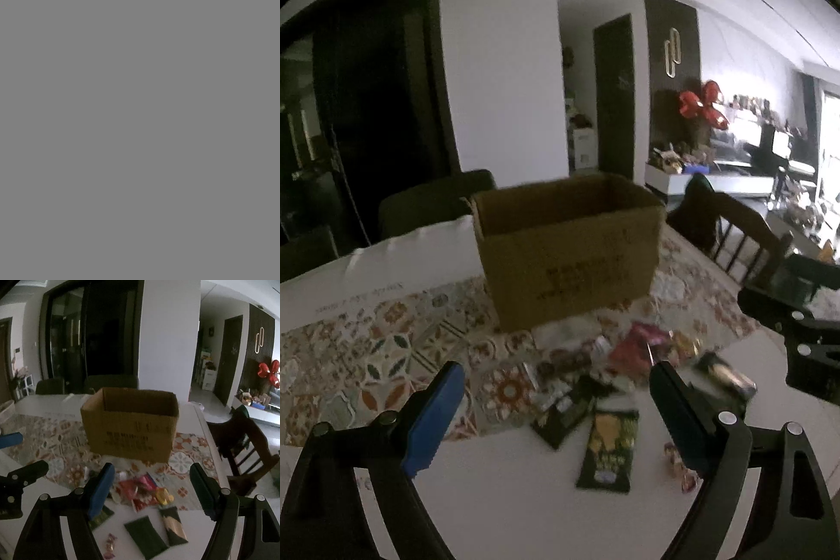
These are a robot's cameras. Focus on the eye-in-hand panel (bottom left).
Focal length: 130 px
Tell which is farther away: the yellow candy at (164, 495) or the patterned runner at (49, 443).
the patterned runner

How far into the scene is the red packet at (135, 487), counting from the camera? No need to be exact.
approximately 262 millimeters

When you look at this photo, can you tell me which of the two, pixel (41, 403) or the dark-and-tan packet at (174, 525), is positioned farther away from the camera that took it?
pixel (41, 403)

So how far away from us is the dark green pouch at (147, 535) in this picture? No need to be exact.
approximately 177 millimeters

What is the depth value of pixel (180, 345)? No need to be exact.
approximately 1181 millimeters

Pixel (190, 316) and pixel (245, 335): which one is nearer to the camera?
pixel (190, 316)

Range to pixel (200, 340)? No need to be exact.
approximately 3460 millimeters

Pixel (44, 434) closer than pixel (121, 338)? Yes or no?
yes

